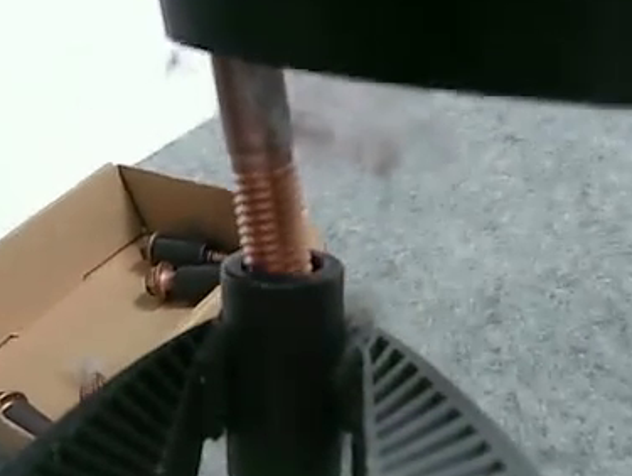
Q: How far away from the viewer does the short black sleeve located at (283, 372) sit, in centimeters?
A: The short black sleeve located at (283, 372) has a depth from the camera of 11.9 centimeters.
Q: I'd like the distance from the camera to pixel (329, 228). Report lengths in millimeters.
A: Along the camera's viewing axis, pixel (329, 228) is 421 millimeters out.
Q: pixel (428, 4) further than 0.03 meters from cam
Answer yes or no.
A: Yes
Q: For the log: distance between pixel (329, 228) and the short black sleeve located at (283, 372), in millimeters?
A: In the real scene, pixel (329, 228) and the short black sleeve located at (283, 372) are separated by 304 millimeters, point to point.
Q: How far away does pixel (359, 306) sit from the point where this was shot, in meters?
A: Along the camera's viewing axis, pixel (359, 306) is 0.361 meters out.
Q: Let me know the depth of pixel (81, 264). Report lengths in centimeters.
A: Looking through the camera, pixel (81, 264) is about 42.6 centimeters away.
